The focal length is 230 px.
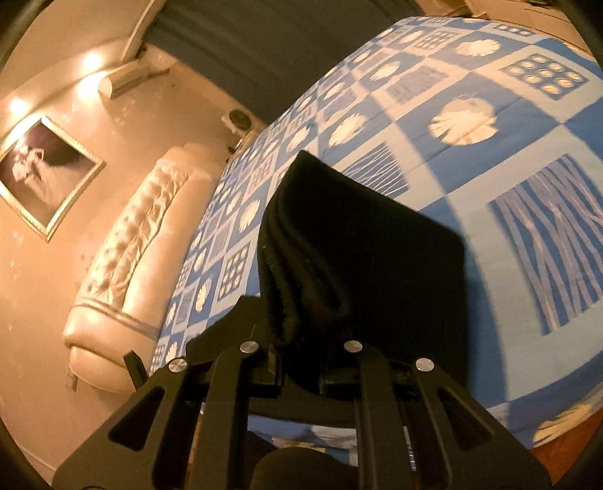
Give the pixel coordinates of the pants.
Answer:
(358,245)

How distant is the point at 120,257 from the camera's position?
1.106 metres

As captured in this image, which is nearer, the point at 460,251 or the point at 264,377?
the point at 264,377

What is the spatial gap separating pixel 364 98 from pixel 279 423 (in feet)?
2.613

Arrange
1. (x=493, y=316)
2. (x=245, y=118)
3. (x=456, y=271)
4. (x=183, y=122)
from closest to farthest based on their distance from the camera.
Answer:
(x=493, y=316) < (x=456, y=271) < (x=183, y=122) < (x=245, y=118)

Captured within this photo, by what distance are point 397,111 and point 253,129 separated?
2.361 m

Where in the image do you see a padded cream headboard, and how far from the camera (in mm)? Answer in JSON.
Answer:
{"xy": [132, 245], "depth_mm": 1184}

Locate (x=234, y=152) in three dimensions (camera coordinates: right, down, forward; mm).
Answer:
(-651, -876, 2046)

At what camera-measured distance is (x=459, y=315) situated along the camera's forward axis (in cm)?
17.3

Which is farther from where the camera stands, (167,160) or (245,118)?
(245,118)

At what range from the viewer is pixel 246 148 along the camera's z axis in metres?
1.898

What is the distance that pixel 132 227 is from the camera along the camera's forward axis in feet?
4.062

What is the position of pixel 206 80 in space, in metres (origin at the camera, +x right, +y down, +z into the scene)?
(-1.296, -2.212, 2.375)

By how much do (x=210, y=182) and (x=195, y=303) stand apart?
1.195 m

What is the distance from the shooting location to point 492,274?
16.7cm

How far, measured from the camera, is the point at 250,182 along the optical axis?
3.414 feet

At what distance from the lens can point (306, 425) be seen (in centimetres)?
23.2

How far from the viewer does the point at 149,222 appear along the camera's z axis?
1.324 meters

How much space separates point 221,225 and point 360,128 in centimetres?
78.1
